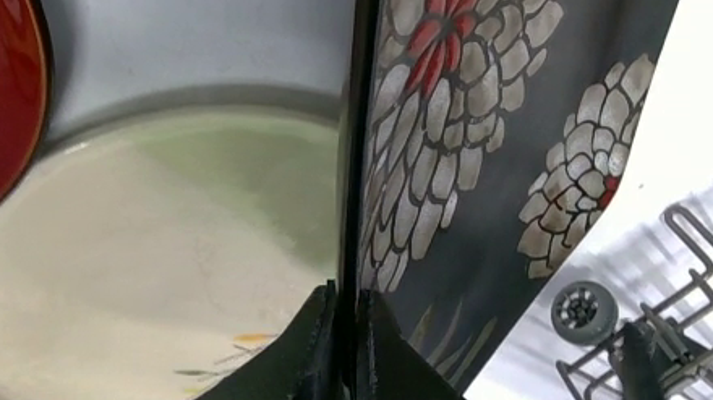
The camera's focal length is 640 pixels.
**Question:** Give the pixel coordinates of the rack wheel.
**Answer:** column 584, row 311

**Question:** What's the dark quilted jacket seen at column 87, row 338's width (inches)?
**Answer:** I don't see the dark quilted jacket anywhere in the frame.

**Question:** What's the range from the camera to the black square floral plate seen at column 509, row 75 (inches)?
**Answer:** 7.5 inches.

